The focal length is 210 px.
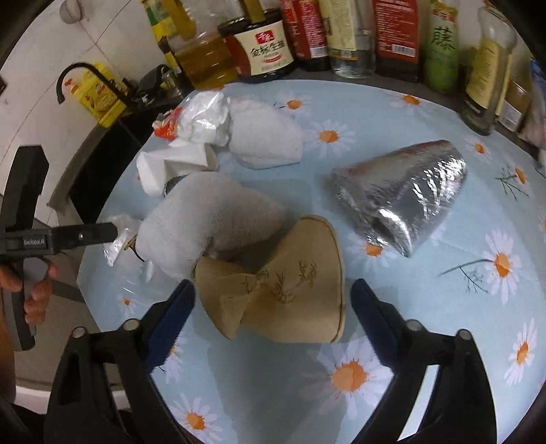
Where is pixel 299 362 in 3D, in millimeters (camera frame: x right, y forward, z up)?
(19, 117, -90)

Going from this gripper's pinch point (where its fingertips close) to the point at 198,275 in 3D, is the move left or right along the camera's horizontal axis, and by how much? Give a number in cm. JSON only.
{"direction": "left", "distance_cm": 3.8}

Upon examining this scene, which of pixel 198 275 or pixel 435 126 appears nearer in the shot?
pixel 198 275

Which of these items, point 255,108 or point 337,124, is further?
point 337,124

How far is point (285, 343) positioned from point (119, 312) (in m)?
0.186

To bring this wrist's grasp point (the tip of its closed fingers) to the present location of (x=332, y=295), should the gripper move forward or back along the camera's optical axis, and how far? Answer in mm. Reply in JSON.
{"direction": "back", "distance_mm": 28}

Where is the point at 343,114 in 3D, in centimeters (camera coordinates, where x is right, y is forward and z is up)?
(7.9, 19.5, 12.2)

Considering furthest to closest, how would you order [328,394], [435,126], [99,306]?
[99,306]
[435,126]
[328,394]

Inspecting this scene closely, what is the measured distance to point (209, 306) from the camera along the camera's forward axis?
0.095 m

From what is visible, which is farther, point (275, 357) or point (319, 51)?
point (319, 51)

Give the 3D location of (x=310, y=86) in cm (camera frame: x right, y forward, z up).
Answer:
(5.4, 23.3, 18.9)

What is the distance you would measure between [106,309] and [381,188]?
0.297 metres

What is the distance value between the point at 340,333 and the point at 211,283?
7.8cm

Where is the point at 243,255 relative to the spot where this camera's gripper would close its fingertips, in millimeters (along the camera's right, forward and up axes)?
(-22, 30, 14)

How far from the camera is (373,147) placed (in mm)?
168

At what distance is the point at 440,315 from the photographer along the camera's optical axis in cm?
9.9

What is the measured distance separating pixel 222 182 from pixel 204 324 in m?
0.109

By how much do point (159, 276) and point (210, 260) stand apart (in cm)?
10.2

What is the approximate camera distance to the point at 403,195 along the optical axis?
88mm

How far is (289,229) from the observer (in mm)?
160

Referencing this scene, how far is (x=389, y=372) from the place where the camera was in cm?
9.6

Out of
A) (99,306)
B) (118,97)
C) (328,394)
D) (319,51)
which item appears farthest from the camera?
(118,97)

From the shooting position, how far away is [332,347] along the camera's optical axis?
0.116m

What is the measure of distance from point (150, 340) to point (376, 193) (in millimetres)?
117

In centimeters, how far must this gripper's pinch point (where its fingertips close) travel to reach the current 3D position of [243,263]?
3.7

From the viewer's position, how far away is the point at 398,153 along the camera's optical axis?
4.04 inches

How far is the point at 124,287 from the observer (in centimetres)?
18.7
